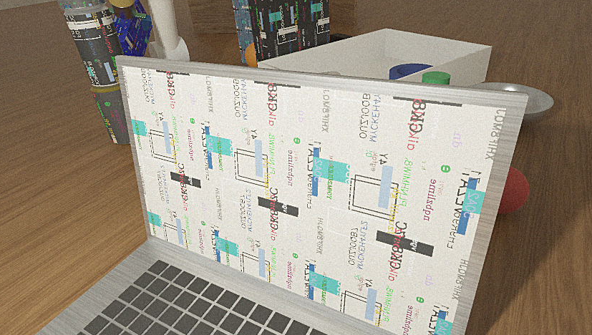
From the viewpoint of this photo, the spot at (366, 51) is 0.95 m away.
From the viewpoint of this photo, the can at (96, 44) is 0.57 m away.
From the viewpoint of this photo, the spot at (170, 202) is 0.38 m away.
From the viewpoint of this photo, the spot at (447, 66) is 0.69 m away.
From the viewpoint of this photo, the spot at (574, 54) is 0.89 m away.
